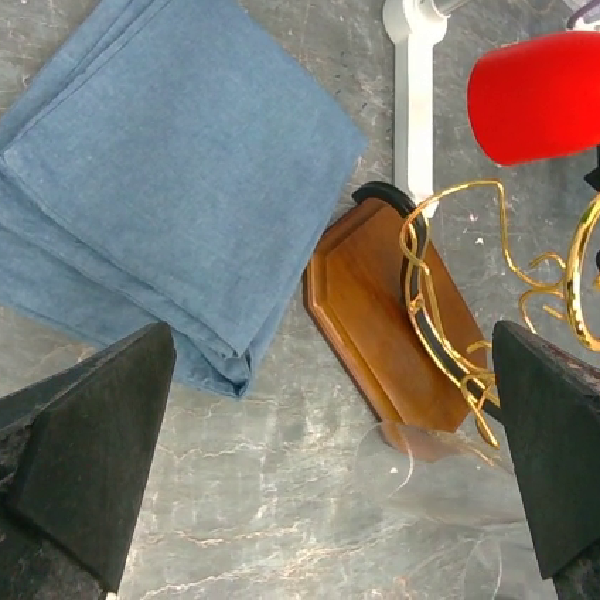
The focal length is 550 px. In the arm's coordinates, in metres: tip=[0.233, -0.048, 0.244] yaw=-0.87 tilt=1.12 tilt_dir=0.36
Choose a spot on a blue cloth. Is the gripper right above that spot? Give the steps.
Blue cloth: at (162, 179)
Going straight down, the gripper lands at: (115, 333)
Error right in the picture ≈ 0.019 m
Error up in the picture ≈ 0.097 m
Picture right, in the arm's axes = (cos(yaw), sin(yaw)) = (cos(-0.87), sin(-0.87)) = (0.645, -0.764)
Picture up, in the arm's axes = (-sin(yaw), cos(yaw)) = (0.764, 0.645)
Move = error right * picture right + error up * picture up = 0.019 * (0.645, -0.764) + 0.097 * (0.764, 0.645) = (0.086, 0.048) m
Goal = tip + move = (0.233, -0.048) + (0.086, 0.048) = (0.319, 0.000) m
Length of the move = sqrt(0.086^2 + 0.048^2) = 0.098 m
Lined up (within 0.02 m)? 0.098 >= 0.02, so no
